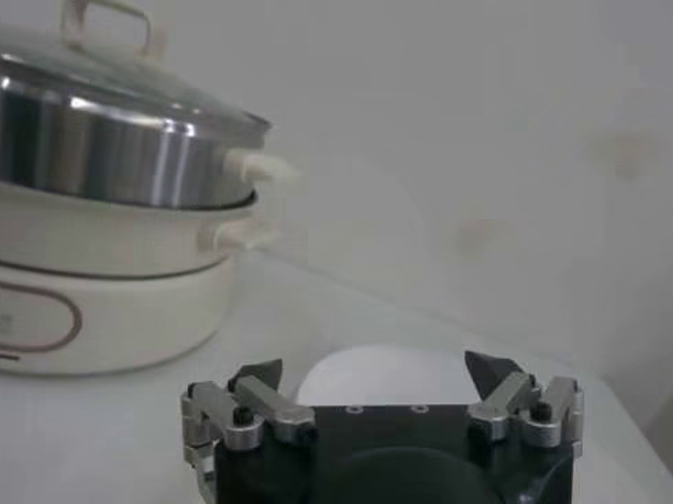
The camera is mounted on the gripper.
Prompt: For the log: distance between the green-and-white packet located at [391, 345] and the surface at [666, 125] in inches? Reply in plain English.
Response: I can't find the green-and-white packet in this picture.

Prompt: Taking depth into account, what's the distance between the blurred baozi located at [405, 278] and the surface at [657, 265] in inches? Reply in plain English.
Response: No blurred baozi in view, so I can't say.

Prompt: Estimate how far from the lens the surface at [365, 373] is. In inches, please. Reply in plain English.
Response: Close to 18.2 in.

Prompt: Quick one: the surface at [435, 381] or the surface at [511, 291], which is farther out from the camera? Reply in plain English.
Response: The surface at [511, 291] lies farther out.

